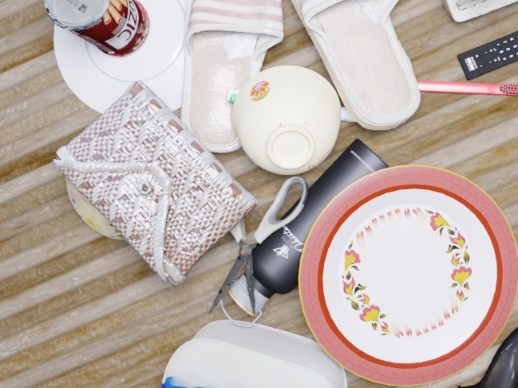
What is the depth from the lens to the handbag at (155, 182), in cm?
74.8
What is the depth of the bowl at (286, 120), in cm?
75.7
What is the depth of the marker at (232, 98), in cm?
79.6
